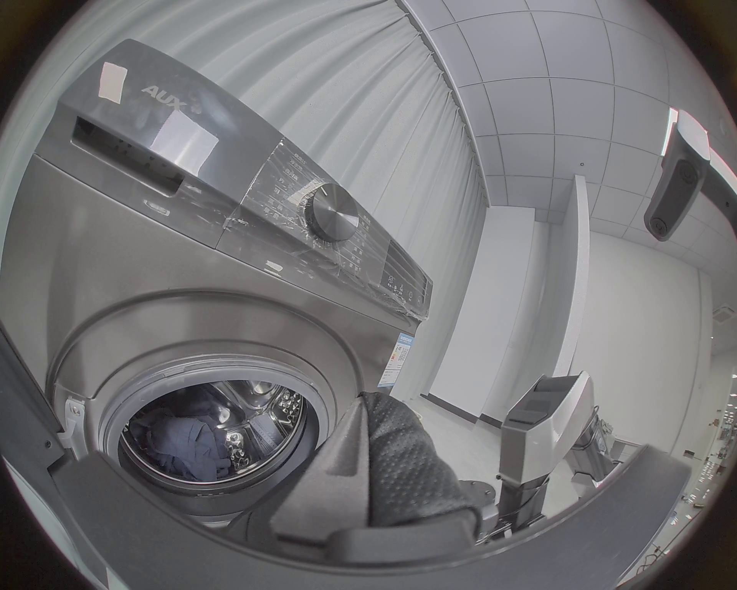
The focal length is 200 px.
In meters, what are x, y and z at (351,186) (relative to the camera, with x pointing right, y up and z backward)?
(-0.071, 0.479, -0.816)

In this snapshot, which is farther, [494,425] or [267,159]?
[494,425]

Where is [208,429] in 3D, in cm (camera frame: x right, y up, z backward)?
(-33.8, -28.6, -30.0)

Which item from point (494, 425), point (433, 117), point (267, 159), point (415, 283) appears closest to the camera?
point (267, 159)

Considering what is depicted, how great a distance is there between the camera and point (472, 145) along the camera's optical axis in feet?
5.80

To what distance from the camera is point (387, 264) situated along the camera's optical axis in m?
0.28

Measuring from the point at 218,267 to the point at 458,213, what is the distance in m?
2.05

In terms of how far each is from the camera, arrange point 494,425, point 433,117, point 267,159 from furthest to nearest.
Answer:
point 494,425 > point 433,117 > point 267,159

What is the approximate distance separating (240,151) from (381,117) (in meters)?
1.09

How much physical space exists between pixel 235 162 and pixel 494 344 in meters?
2.64

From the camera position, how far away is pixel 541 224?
7.204ft

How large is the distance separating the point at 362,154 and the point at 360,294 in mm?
855

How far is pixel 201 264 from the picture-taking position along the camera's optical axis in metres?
0.12

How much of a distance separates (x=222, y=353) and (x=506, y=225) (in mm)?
3236

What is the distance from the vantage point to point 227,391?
414 mm

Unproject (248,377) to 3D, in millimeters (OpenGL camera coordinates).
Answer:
(-122, -84, -175)

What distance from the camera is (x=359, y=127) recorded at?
75.5 centimetres

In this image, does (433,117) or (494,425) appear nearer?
(433,117)

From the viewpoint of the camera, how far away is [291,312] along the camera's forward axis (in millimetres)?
201

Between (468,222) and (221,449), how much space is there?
8.373 feet

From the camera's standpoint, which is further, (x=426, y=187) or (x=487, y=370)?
(x=487, y=370)

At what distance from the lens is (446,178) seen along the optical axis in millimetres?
1449

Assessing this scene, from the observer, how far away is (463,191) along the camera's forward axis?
1.76 metres
